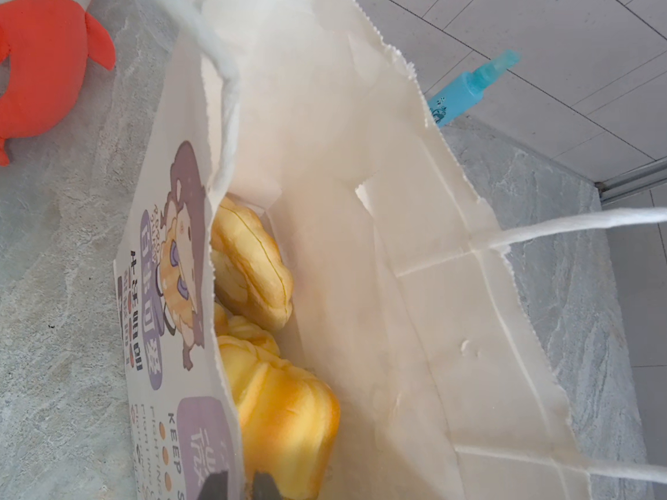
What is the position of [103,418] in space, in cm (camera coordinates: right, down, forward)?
(-18.5, 12.8, 27.7)

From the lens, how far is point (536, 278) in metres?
0.69

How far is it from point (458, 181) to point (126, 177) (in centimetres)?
29.8

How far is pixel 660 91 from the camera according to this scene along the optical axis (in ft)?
2.31

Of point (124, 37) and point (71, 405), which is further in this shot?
point (124, 37)

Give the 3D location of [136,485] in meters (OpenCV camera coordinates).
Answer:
(-0.155, 0.175, 0.275)

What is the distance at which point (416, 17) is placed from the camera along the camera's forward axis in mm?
595

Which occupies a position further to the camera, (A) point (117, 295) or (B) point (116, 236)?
(B) point (116, 236)

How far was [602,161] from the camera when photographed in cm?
83.7

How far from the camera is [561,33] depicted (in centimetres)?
62.1

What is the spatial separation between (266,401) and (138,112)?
1.000 ft

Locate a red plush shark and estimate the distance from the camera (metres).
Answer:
[26, 37], 0.264 metres

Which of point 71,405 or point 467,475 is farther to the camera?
point 71,405

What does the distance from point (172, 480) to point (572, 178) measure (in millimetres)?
876

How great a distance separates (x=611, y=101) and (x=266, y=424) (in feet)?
2.45

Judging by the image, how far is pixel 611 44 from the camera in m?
0.64

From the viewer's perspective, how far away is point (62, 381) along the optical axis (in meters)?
0.27

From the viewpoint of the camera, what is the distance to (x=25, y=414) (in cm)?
24.5
